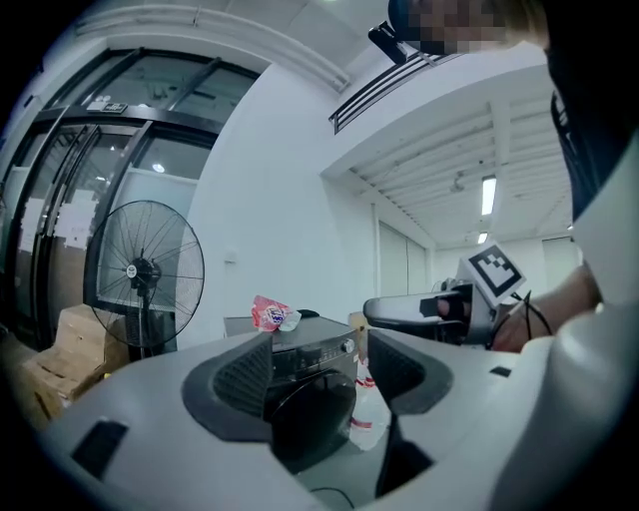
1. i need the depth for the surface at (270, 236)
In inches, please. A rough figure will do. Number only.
52
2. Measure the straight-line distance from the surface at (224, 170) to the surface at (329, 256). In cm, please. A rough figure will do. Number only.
138
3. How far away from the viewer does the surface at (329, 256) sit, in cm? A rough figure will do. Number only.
172
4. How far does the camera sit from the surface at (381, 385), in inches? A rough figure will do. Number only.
3
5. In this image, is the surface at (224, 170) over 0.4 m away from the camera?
yes
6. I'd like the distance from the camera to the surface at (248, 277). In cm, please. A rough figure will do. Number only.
116
